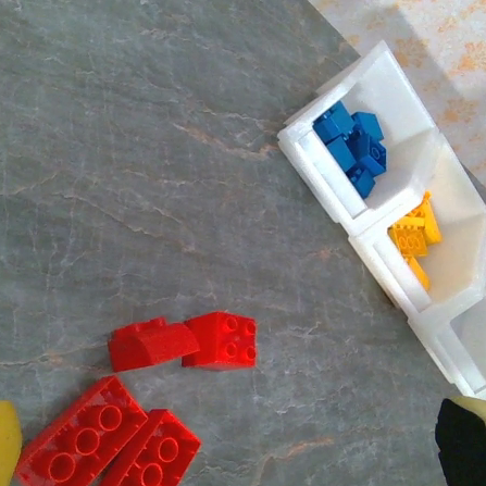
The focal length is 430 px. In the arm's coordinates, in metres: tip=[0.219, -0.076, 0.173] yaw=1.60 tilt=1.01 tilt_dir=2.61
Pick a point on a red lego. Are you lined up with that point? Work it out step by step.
Red lego: at (76, 446)
Spot straight below the gripper: (19, 419)
Error right in the picture ≈ 0.023 m
Error up in the picture ≈ -0.013 m
Picture right, in the arm's axes = (cos(yaw), sin(yaw)) = (cos(1.60), sin(1.60)) = (-0.029, 1.000)
Picture up, in the arm's axes = (-sin(yaw), cos(yaw)) = (-1.000, -0.029)
Move = error right × picture right + error up × picture up = 0.023 × (-0.029, 1.000) + (-0.013) × (-1.000, -0.029) = (0.012, 0.023) m
Goal = tip + move = (0.219, -0.076) + (0.012, 0.023) = (0.231, -0.053) m
Distance to move = √(0.012² + 0.023²) = 0.026 m
Lined up (within 0.02 m)? 0.026 ≥ 0.02, so no
